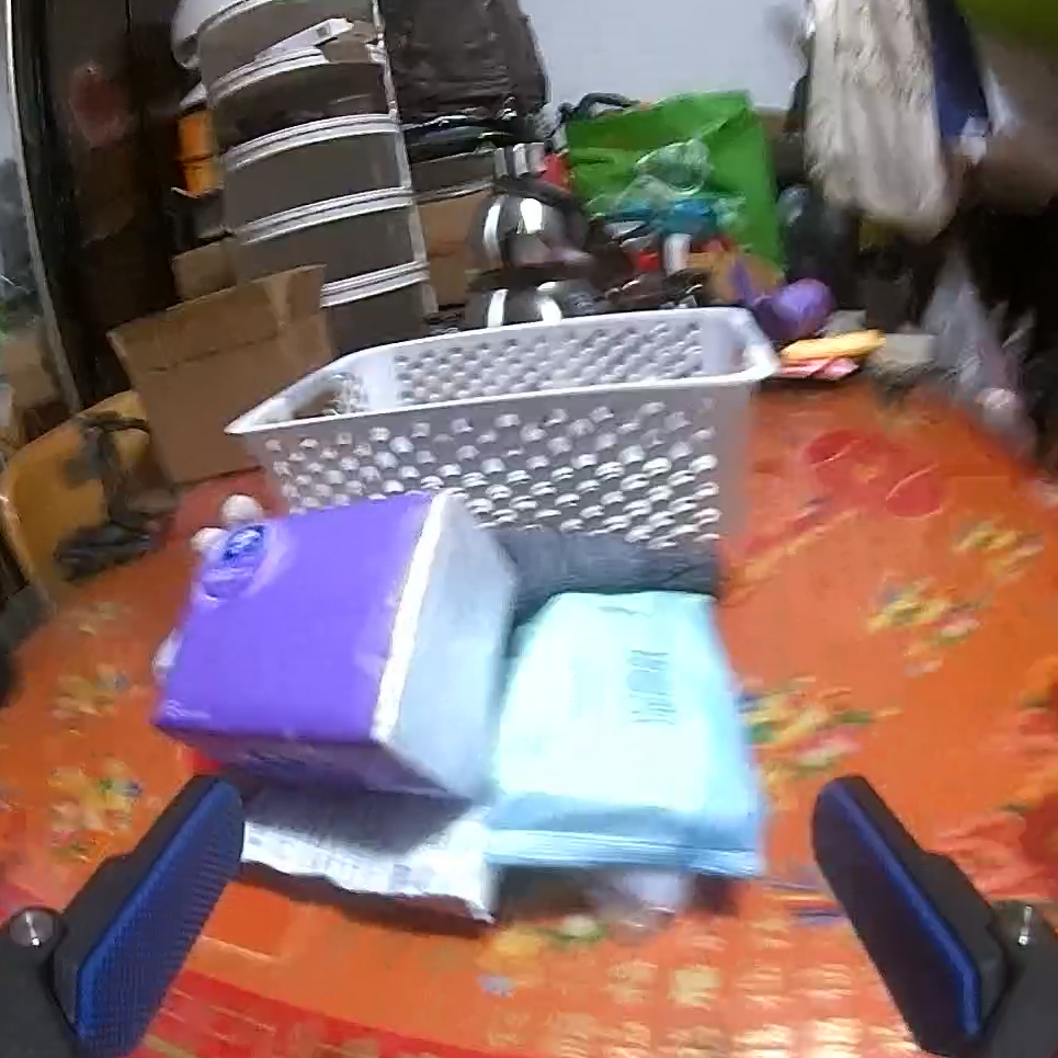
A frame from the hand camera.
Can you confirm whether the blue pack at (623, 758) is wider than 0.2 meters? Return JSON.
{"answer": false}
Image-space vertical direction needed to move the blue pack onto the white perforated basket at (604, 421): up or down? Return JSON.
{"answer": "up"}
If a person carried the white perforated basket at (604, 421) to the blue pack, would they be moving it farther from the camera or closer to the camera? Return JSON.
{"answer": "closer"}
